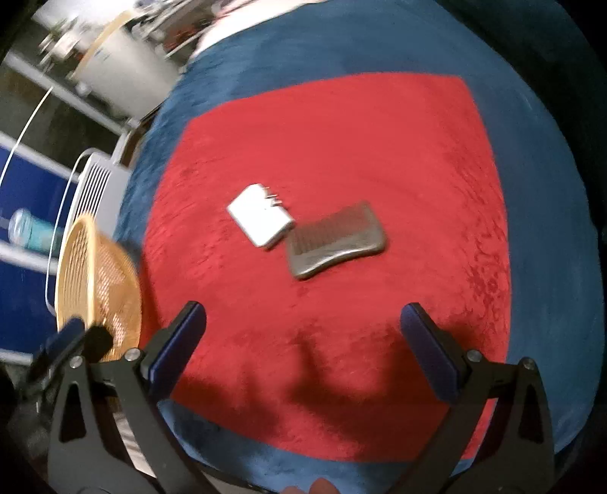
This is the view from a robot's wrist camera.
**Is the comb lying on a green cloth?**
No, the cloth under the comb is red.

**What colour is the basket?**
Yellowish-orange

**Tell me the distance from the camera to the white charger at (260,219).**
The white charger at (260,219) sits about 9.1 in away.

**Of the spot at (305,124) and the spot at (356,311), which has the smaller depth?**
The spot at (356,311) is the nearer one.

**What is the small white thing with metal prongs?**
A charger or plug adapter

